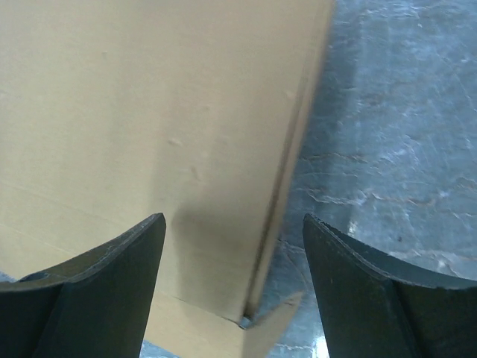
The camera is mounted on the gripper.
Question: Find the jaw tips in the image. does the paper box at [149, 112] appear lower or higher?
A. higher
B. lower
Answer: A.

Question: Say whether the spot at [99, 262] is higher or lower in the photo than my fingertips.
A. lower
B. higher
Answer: A.

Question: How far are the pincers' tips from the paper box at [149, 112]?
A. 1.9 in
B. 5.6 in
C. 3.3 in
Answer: C.

